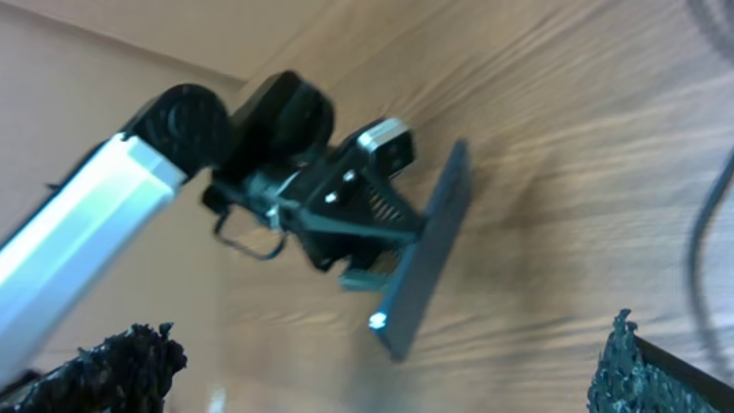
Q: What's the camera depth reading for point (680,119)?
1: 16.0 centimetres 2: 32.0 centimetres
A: 2
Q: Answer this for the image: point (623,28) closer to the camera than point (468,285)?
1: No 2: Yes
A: 2
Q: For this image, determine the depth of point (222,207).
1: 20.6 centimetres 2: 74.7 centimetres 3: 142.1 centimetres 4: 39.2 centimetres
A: 4
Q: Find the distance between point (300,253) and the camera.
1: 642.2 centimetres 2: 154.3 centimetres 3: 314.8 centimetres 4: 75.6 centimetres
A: 4
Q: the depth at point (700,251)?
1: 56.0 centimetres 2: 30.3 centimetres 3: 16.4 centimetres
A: 2
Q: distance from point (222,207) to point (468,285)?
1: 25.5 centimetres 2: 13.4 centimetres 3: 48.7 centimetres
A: 1
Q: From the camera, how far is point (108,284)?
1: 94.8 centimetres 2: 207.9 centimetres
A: 1
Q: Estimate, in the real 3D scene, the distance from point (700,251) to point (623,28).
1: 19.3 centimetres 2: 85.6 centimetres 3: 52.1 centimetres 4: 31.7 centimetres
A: 1
